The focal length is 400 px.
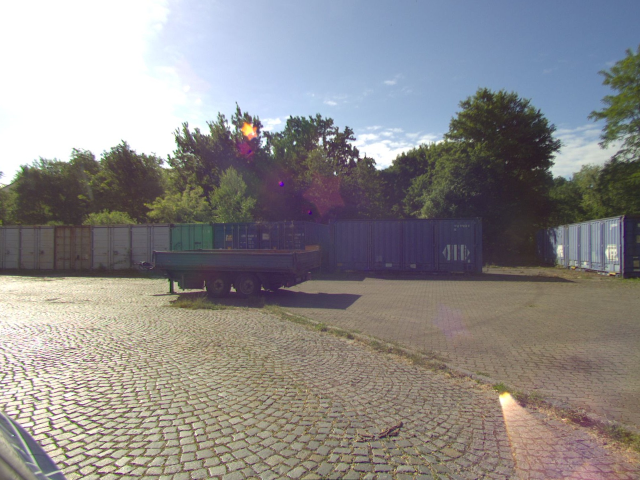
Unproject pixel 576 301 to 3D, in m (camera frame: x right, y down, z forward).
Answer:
(6.31, 1.48, 9.56)

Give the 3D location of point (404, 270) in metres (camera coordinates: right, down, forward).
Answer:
(3.97, 1.40, 18.53)

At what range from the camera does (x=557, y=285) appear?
13022mm

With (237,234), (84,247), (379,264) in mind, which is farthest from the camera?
(84,247)

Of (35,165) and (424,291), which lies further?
(35,165)

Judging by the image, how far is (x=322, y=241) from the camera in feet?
73.6

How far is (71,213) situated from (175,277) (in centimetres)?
4503

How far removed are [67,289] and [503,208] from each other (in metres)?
27.5

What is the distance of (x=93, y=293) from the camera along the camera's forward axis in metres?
13.8

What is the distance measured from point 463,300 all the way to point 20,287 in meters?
16.2

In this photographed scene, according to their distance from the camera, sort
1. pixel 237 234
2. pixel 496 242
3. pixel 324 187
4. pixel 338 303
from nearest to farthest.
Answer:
pixel 338 303, pixel 237 234, pixel 496 242, pixel 324 187

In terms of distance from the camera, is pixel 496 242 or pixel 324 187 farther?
pixel 324 187

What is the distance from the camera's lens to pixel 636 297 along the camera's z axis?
1027 cm

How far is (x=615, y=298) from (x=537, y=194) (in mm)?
22221

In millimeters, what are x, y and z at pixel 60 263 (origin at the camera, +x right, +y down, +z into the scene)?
(-14444, 1255, 22938)

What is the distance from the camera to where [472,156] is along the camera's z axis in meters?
29.9

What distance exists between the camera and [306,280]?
42.9ft

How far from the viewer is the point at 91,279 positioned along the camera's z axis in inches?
745

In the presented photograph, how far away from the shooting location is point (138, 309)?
385 inches

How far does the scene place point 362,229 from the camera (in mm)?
19080

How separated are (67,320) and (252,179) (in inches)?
1344

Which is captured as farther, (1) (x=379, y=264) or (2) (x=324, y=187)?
(2) (x=324, y=187)

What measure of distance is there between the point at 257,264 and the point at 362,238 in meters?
8.44
